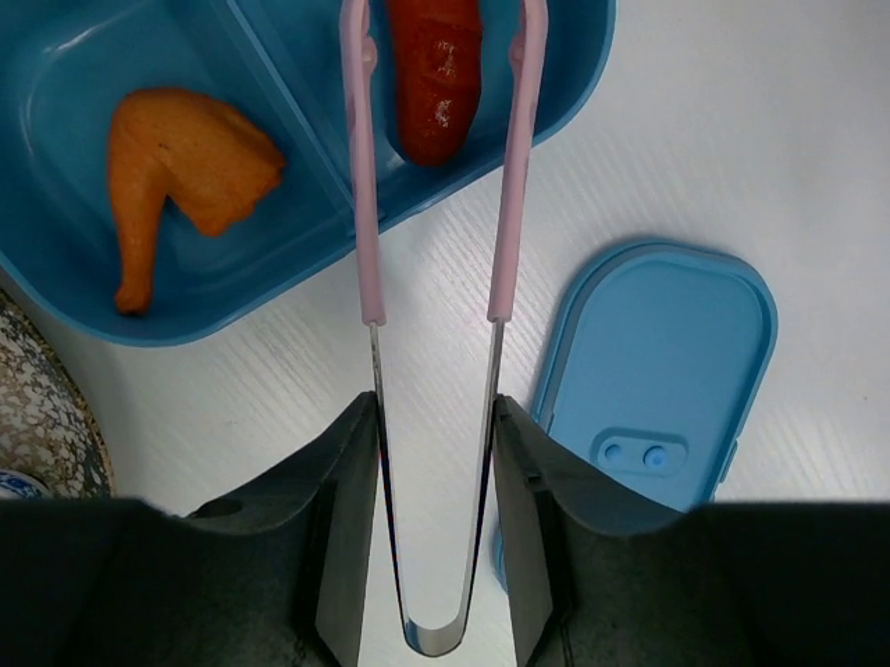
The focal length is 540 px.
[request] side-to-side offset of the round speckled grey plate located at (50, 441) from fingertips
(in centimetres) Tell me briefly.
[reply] That's 14.2 centimetres to the left.
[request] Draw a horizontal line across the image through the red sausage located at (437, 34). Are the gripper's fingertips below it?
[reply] Yes.
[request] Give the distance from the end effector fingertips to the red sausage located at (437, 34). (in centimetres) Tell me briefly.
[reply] 11.0 centimetres in a straight line.
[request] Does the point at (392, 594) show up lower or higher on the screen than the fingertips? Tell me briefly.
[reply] In the image, the point at (392, 594) appears lower than the fingertips.
